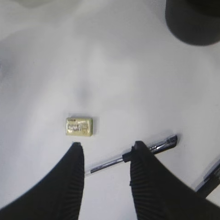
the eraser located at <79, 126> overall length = 0.04m
